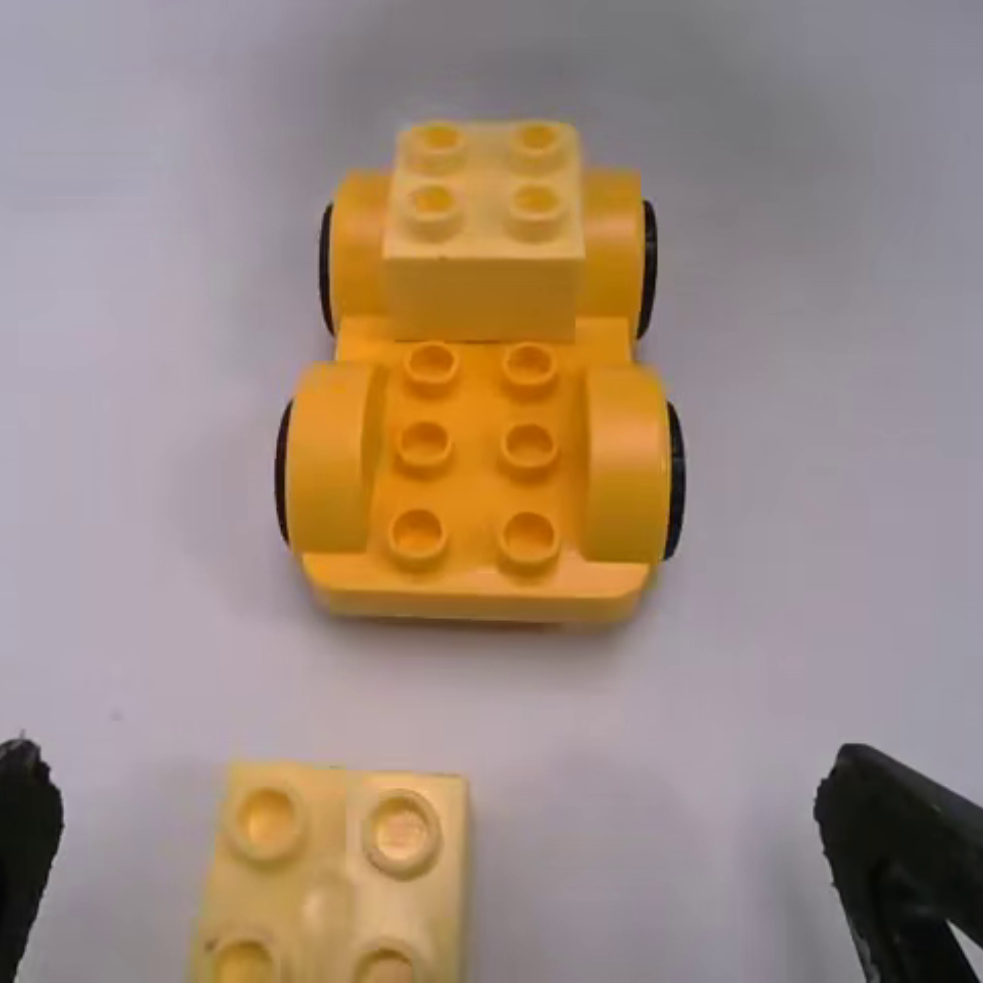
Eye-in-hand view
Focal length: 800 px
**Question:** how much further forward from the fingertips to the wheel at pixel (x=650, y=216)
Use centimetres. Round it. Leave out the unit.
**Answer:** 8

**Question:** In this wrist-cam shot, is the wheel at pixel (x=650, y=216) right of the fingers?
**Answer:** yes

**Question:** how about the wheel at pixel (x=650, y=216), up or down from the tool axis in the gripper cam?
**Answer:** up

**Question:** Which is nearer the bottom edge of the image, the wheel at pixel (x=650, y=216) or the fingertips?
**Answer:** the fingertips

